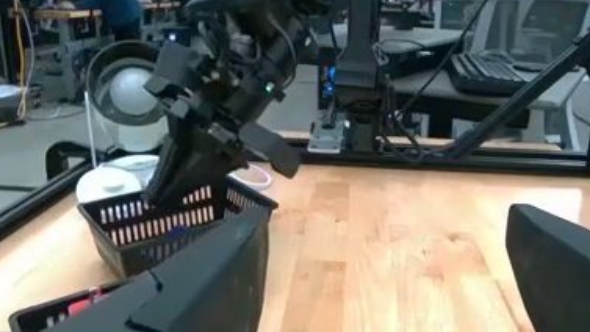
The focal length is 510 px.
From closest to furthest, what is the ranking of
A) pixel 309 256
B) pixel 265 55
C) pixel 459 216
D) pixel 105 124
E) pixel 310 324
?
pixel 310 324
pixel 265 55
pixel 309 256
pixel 459 216
pixel 105 124

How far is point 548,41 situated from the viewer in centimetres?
170.0

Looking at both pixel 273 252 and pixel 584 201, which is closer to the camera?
pixel 273 252

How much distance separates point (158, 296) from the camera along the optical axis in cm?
6.9

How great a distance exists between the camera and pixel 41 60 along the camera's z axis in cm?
437.5

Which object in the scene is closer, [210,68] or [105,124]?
[210,68]

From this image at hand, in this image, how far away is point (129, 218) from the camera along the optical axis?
52.8 cm

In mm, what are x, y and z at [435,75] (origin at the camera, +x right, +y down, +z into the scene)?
(311, -199, 1087)

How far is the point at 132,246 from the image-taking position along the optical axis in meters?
0.430

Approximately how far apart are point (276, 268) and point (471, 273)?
0.188 metres

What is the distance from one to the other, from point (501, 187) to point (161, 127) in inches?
18.53

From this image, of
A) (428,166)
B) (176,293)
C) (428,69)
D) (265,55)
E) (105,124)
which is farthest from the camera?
(428,69)

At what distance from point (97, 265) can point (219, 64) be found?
229 mm

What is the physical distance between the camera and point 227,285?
0.266ft

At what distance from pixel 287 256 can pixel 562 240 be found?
1.451 ft

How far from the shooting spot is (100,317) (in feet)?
0.213

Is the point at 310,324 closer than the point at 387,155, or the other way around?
the point at 310,324

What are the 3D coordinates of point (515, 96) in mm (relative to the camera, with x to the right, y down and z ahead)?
(331, -104, 729)

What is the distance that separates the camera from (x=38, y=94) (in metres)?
4.298

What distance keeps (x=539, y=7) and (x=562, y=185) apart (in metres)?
1.238

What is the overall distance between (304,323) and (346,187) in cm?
29.9

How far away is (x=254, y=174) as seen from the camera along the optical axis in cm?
72.6

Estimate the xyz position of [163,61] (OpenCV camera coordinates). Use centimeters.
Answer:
(-11.0, -8.8, 43.2)
